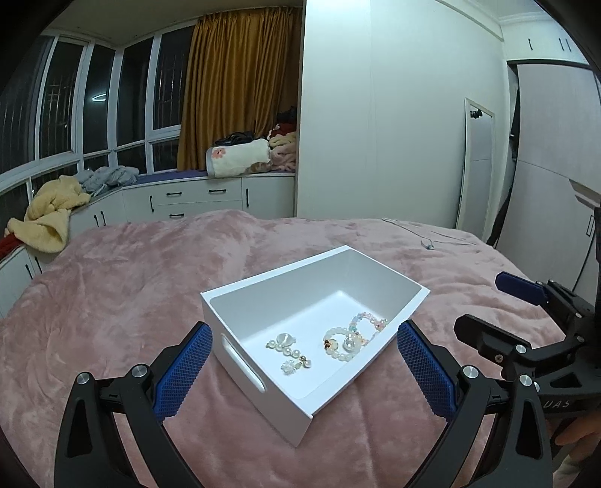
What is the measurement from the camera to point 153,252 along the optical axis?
1.680 feet

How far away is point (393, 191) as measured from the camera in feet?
4.406

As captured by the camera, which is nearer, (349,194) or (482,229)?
(349,194)

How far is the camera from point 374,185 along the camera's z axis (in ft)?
4.286

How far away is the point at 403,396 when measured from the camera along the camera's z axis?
0.259m

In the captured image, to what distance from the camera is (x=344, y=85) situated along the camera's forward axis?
3.240 ft

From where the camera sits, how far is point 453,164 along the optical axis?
1290 millimetres

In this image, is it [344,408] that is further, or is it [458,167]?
[458,167]

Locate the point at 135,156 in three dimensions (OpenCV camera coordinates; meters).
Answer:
(-1.805, -1.108, 1.825)

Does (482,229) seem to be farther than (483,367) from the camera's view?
Yes

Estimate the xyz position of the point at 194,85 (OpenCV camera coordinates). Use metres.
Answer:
(-0.972, -1.556, 1.449)

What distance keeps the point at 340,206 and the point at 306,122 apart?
1.749ft

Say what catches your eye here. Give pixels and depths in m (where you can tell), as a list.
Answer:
- pink blanket (132, 300): 0.364 m
- white box (387, 270): 0.390 m
- white wardrobe (376, 113): 1.090 m
- pastel bead bracelet (351, 338)
- thin silver necklace (428, 240)

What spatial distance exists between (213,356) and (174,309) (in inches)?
4.05

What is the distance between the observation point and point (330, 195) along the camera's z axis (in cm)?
129.8

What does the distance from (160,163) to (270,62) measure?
4.793 ft

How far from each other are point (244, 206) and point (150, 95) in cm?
169.5

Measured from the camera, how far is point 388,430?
0.216 metres
